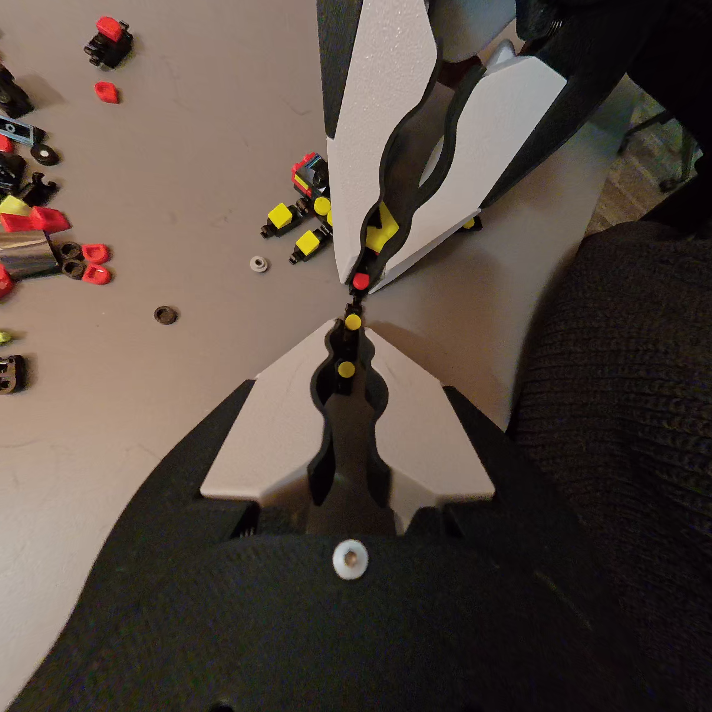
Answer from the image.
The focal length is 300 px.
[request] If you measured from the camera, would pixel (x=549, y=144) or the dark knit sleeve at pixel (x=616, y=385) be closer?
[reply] pixel (x=549, y=144)
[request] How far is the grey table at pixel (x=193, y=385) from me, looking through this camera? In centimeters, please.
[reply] about 13.0 centimeters
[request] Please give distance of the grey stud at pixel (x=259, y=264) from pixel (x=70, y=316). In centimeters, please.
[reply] about 7.8 centimeters
